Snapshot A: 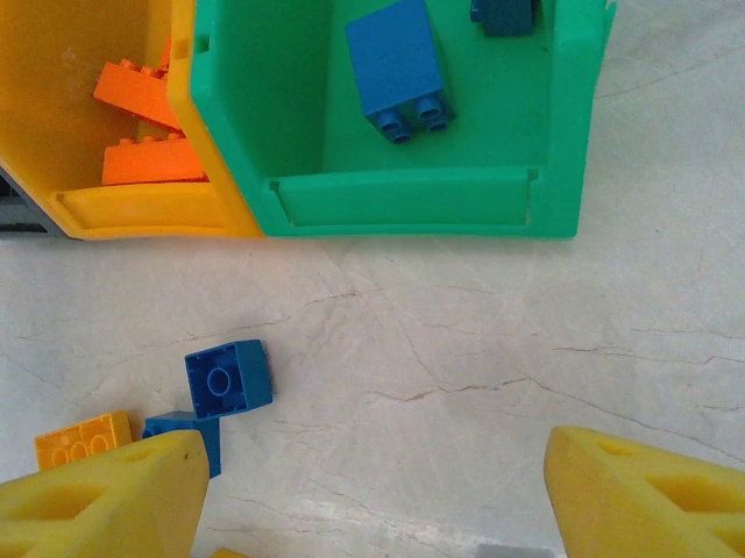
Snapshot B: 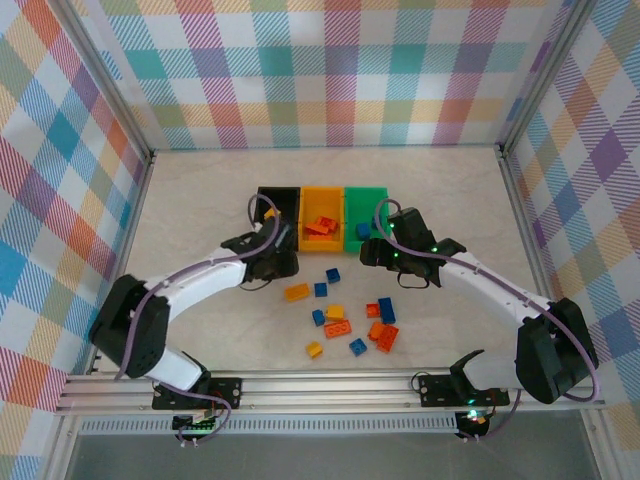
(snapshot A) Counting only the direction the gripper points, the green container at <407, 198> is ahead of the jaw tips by 8.8 centimeters.
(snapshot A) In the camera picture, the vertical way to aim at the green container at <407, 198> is up.
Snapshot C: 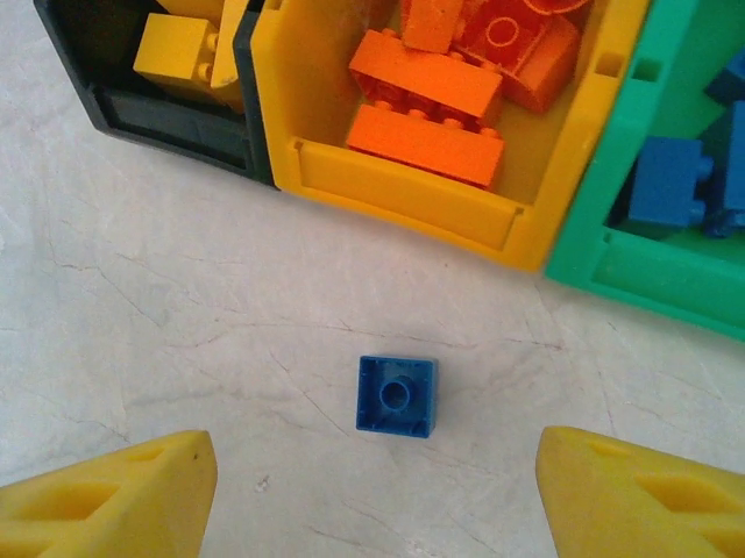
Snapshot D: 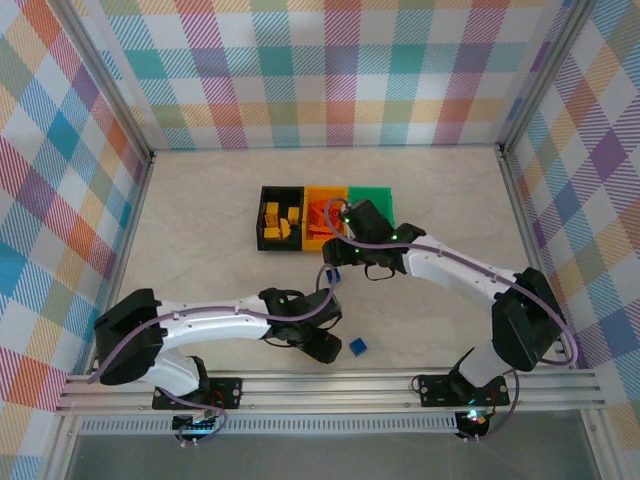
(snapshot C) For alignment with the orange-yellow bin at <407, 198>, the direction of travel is right.
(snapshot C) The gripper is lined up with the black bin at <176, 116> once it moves 9.2 centimeters left and 4.7 centimeters up.
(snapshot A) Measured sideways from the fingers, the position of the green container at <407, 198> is 1.2 centimeters right.
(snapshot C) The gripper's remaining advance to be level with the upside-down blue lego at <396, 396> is 8.8 centimeters.
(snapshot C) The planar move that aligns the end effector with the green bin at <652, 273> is 9.4 centimeters right and 0.7 centimeters up.
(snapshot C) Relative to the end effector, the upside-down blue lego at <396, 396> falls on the right.
